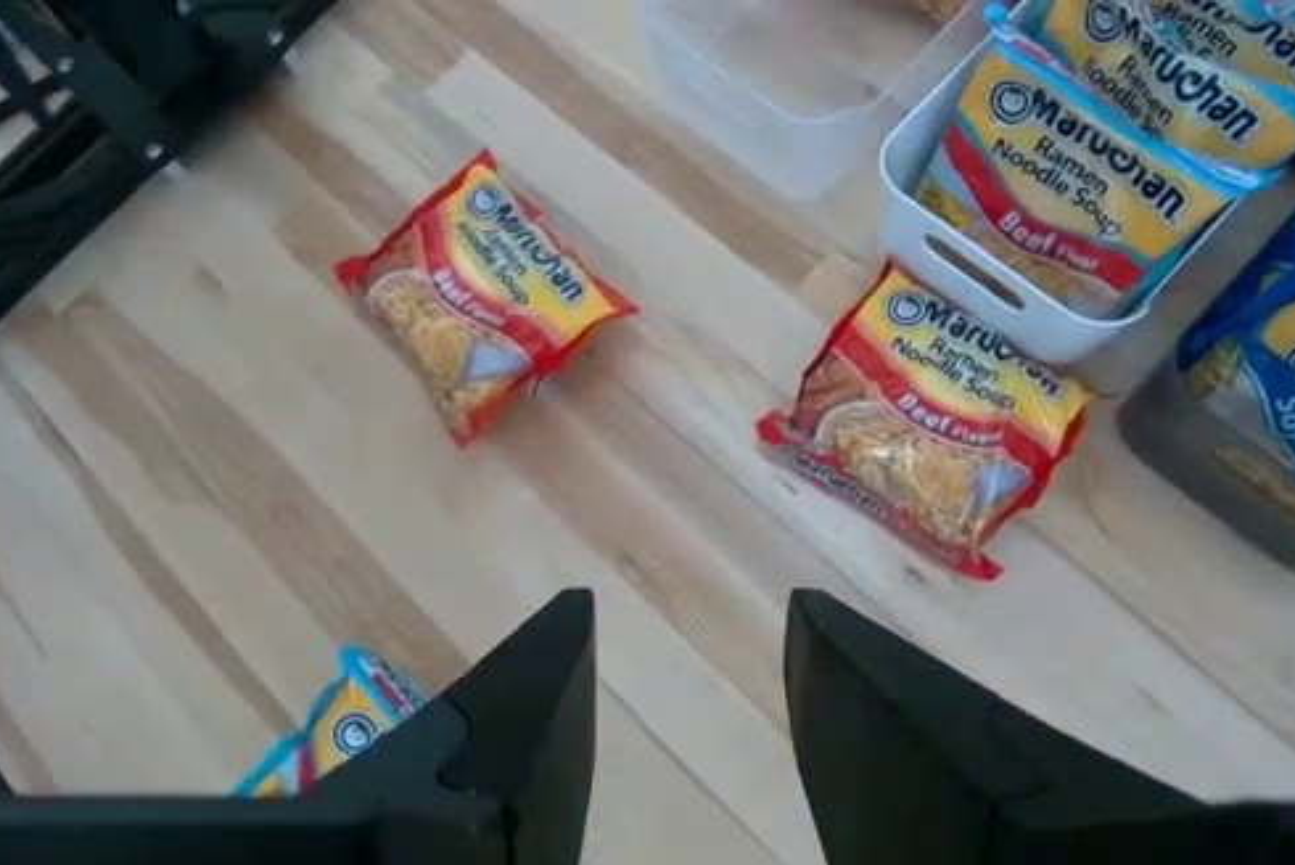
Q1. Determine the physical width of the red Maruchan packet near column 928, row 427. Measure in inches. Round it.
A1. around 5 inches

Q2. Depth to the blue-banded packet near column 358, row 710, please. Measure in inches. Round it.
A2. around 16 inches

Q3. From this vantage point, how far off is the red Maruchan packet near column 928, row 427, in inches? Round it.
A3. around 16 inches

